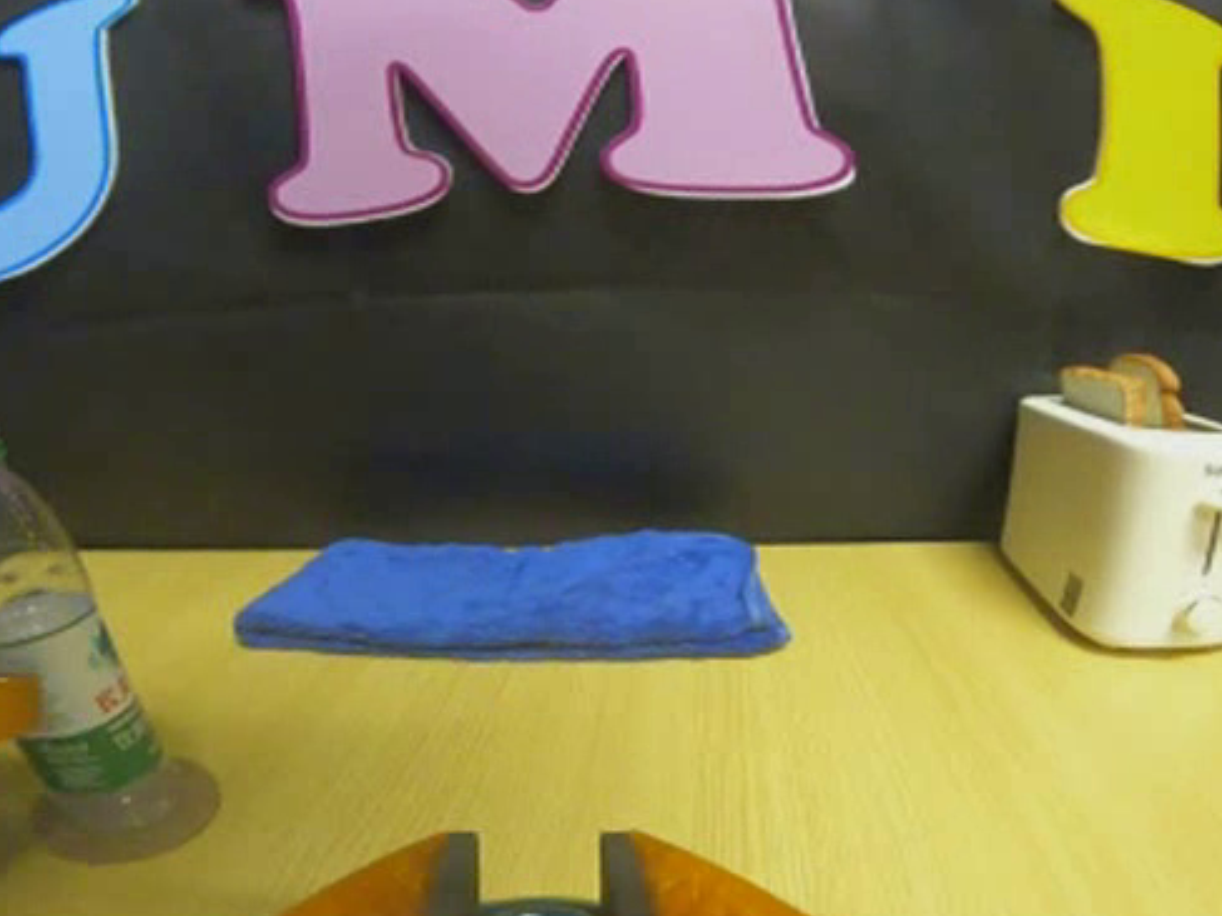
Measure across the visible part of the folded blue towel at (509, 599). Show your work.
True span ≈ 35.7 cm
Opposite edges: (244, 608), (765, 591)
Span in the image = √((765 − 244)² + (608 − 591)²) = 521 px
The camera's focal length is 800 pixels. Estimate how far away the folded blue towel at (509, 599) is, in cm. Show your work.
Distance = focal length × true span / span in the image = 800 × 35.7 / 521 = 54.8 cm
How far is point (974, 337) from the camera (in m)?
0.514
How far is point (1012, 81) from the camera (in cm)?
39.4
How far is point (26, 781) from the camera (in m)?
0.364
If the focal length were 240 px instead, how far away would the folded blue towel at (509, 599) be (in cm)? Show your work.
Distance = focal length × true span / span in the image = 240 × 35.7 / 521 = 16.4 cm
